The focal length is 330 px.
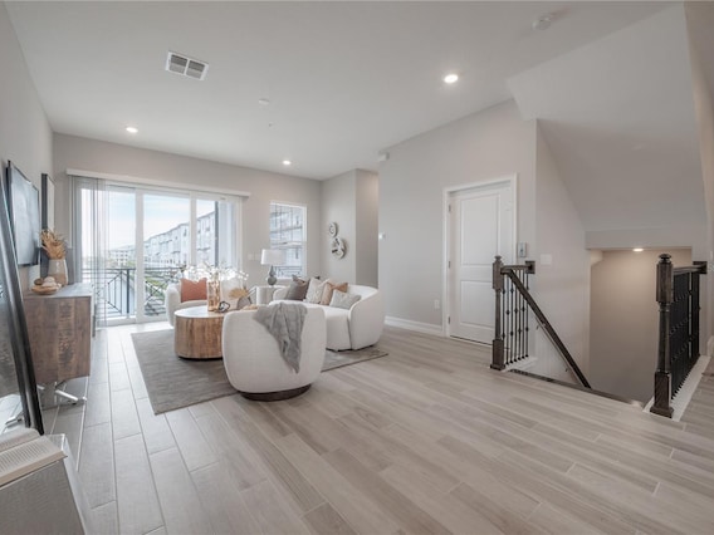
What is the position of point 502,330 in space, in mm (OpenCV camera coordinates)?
(1605, 704, 3661)

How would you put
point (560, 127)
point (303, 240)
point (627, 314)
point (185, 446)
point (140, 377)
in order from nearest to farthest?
point (185, 446) < point (140, 377) < point (560, 127) < point (627, 314) < point (303, 240)

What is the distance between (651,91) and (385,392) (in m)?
3.62

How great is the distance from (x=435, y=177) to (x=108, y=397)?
14.7 ft

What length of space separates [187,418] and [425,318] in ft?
11.5

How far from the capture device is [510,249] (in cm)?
400

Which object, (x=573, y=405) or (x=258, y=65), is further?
(x=258, y=65)

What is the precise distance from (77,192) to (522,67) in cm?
614

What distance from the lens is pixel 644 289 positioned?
4881mm

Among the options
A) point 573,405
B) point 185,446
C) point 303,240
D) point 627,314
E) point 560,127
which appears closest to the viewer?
point 185,446

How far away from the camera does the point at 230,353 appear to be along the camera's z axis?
8.09ft

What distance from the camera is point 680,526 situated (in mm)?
1412

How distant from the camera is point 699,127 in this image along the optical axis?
10.5 ft

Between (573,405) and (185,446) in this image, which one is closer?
(185,446)

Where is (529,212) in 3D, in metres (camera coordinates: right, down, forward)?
(1.97, -0.63, 3.78)

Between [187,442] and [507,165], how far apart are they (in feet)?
13.6

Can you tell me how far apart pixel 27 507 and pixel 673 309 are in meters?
4.10

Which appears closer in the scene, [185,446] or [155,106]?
[185,446]

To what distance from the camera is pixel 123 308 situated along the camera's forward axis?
18.1ft

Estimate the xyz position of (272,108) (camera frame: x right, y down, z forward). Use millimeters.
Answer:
(-1054, -1967, 4015)

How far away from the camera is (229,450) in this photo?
1.89 m

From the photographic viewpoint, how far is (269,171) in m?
6.82

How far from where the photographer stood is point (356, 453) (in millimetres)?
1876
